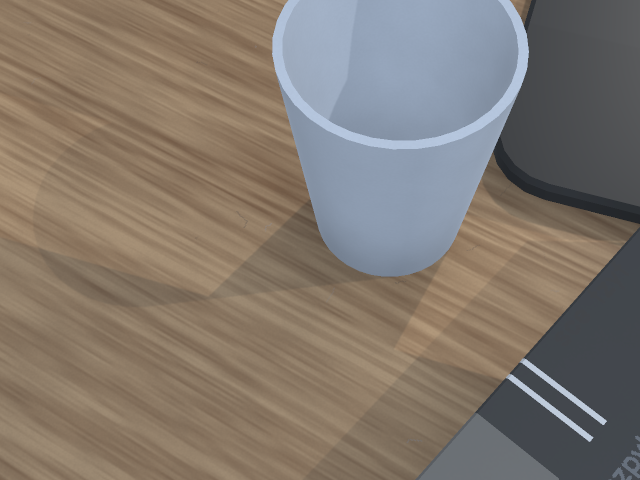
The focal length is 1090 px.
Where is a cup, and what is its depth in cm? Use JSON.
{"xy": [396, 97], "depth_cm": 39.0}
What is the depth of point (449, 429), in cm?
36.4
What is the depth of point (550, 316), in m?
0.384
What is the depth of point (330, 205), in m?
0.357
